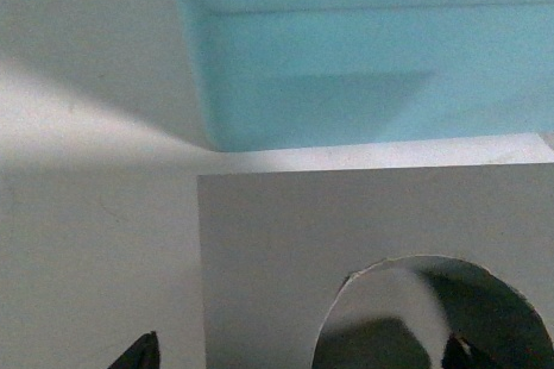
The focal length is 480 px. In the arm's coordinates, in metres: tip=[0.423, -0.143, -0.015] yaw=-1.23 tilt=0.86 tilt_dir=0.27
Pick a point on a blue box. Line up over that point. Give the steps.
Blue box: at (323, 44)
Where the gripper would land: (290, 339)
Error right in the image: about 0.007 m
Error up in the image: about 0.071 m
Image right, in the arm's axes = (cos(yaw), sin(yaw)) = (cos(-1.23), sin(-1.23)) = (0.334, -0.942)
Image up, in the arm's axes = (-sin(yaw), cos(yaw)) = (0.942, 0.334)
Move = error right * image right + error up * image up = 0.007 * (0.334, -0.942) + 0.071 * (0.942, 0.334) = (0.069, 0.017) m
New position = tip + move = (0.423, -0.143) + (0.069, 0.017) = (0.492, -0.126) m
Length of the move = sqrt(0.069^2 + 0.017^2) = 0.071 m
Lined up already (within 0.02 m)? 0.071 >= 0.02, so no
